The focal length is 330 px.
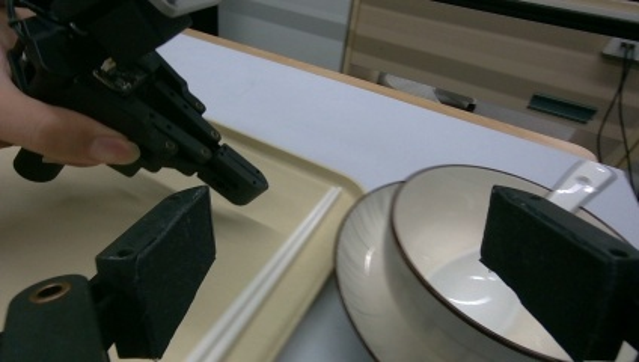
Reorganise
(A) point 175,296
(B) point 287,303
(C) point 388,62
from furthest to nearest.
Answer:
(C) point 388,62, (B) point 287,303, (A) point 175,296

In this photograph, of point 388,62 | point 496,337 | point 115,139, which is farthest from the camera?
point 388,62

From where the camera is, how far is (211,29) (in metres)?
1.350

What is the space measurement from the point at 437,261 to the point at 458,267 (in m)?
0.013

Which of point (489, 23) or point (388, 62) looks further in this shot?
point (388, 62)

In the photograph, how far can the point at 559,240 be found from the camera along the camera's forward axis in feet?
0.230

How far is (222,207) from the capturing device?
237 mm

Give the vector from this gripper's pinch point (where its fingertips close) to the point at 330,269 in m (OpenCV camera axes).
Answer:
(-0.002, 0.046, 0.083)

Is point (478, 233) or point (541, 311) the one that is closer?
point (541, 311)

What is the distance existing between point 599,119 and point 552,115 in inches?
5.35

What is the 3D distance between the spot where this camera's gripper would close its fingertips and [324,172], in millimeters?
164

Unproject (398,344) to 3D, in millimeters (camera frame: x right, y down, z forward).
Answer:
(40, 82, 163)

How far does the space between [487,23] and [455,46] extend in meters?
0.123

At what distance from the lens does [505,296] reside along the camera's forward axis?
0.164m

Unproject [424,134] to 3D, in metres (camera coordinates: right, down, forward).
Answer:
(0.120, -0.052, 0.372)

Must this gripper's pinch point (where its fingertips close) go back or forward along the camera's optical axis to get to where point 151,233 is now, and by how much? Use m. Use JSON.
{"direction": "back", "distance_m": 0.045}

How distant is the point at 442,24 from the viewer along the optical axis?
1.213 meters

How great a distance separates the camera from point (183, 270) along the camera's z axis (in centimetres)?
7.6

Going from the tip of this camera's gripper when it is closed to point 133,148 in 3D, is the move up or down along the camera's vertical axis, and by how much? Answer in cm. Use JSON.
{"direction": "up", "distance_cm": 2.2}

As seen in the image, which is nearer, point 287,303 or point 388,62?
point 287,303

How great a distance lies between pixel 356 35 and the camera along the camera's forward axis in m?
1.388

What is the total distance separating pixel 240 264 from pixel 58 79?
5.07 inches

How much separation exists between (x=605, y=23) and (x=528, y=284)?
4.375 ft

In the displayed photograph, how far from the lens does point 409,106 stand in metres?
0.434

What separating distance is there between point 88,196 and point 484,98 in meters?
1.363

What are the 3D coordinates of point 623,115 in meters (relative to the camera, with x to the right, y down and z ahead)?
(1.021, -0.219, 1.093)

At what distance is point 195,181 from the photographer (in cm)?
25.9
